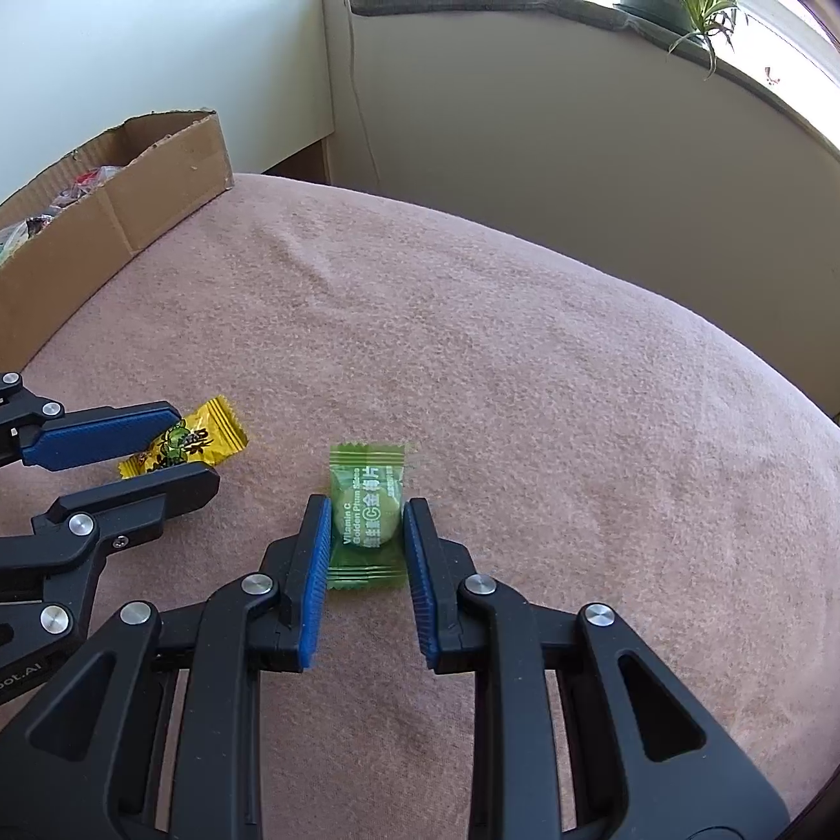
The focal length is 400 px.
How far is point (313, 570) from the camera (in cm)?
8.4
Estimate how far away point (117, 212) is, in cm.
18.1
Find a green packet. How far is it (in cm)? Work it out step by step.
Location: (365, 470)
Edge pixels: (367, 444), (367, 586)
Span in the image = 586 − 444 = 142 px
Real span ≈ 4.5 cm
Distance = focal length × real span / span in the image = 400 × 4.5 / 142 = 12.7 cm
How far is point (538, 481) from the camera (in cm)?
12.8
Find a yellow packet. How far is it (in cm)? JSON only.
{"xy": [210, 433], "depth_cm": 12.7}
